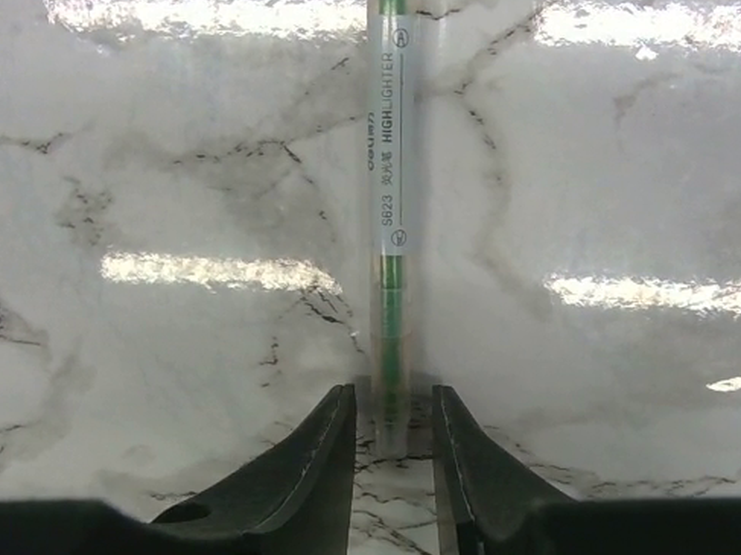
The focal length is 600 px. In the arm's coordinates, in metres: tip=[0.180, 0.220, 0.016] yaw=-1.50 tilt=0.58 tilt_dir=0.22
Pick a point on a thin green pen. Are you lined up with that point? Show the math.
Thin green pen: pixel (391, 35)
Where the gripper would land: (395, 398)
Gap right in the image: about 0.001 m
Gap up in the image: about 0.084 m
Image right, in the arm's axes = (cos(yaw), sin(yaw)) = (cos(-1.50), sin(-1.50)) = (0.071, -0.997)
Image up, in the arm's axes = (-sin(yaw), cos(yaw)) = (0.997, 0.071)
Move = gap right * image right + gap up * image up = 0.001 * (0.071, -0.997) + 0.084 * (0.997, 0.071) = (0.084, 0.005) m
Target = tip + move = (0.180, 0.220) + (0.084, 0.005) = (0.264, 0.225) m
Distance to move = sqrt(0.084^2 + 0.005^2) = 0.084 m
Lined up (within 0.02 m)? 0.084 >= 0.02, so no
